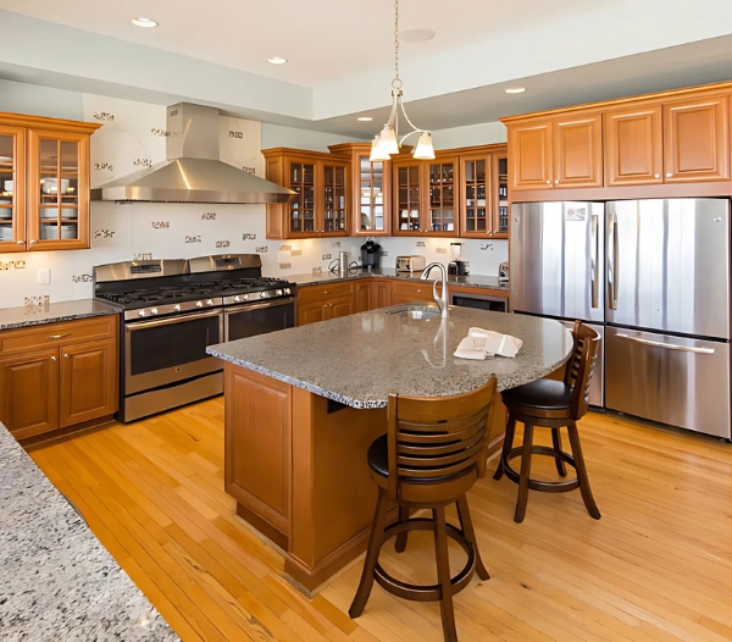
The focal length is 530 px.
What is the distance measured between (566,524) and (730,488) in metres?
1.14

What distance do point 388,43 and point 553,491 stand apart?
10.9ft

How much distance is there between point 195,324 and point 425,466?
10.1 feet

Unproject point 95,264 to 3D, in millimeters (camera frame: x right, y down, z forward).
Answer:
(-2279, -479, 4473)

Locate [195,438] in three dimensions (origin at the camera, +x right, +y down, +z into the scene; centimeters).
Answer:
(-123, 85, 384)

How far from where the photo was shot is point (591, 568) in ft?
7.79

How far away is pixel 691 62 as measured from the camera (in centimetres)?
362

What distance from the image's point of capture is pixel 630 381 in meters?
4.03

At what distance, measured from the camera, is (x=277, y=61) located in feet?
14.5

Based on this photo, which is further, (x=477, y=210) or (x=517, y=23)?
(x=477, y=210)

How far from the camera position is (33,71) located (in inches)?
143

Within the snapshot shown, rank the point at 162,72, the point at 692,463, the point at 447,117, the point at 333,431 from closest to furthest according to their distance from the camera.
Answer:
the point at 333,431
the point at 692,463
the point at 162,72
the point at 447,117

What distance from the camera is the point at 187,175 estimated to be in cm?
445

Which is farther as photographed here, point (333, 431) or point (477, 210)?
point (477, 210)

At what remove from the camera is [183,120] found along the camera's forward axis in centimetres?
462

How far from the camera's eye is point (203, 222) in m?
5.18

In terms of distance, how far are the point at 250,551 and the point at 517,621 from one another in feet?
3.99

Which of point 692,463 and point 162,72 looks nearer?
point 692,463

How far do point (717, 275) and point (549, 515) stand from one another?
205 cm

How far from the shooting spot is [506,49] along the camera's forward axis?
13.0 feet

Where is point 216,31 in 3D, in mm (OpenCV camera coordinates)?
(-1053, -2042, 3736)

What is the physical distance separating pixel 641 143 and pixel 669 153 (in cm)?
21

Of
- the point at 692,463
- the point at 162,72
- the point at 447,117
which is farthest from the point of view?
the point at 447,117
